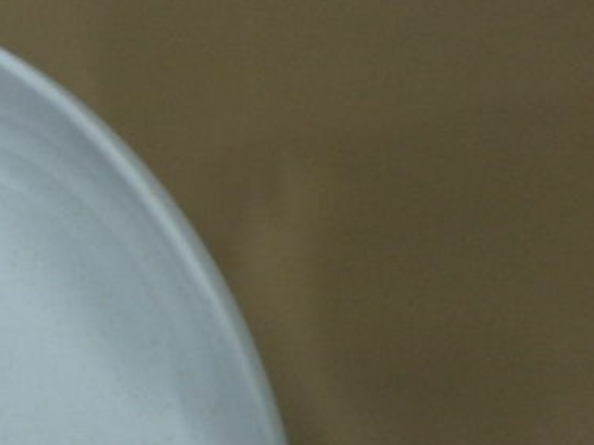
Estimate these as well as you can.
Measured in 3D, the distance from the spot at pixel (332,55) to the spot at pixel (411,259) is 75 mm.
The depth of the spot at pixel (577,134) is 238 mm.
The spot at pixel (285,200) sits 265 mm from the camera.
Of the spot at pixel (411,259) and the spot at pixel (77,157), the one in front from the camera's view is the spot at pixel (77,157).
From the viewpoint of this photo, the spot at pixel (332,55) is 247 mm away.
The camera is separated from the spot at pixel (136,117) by 267 mm.
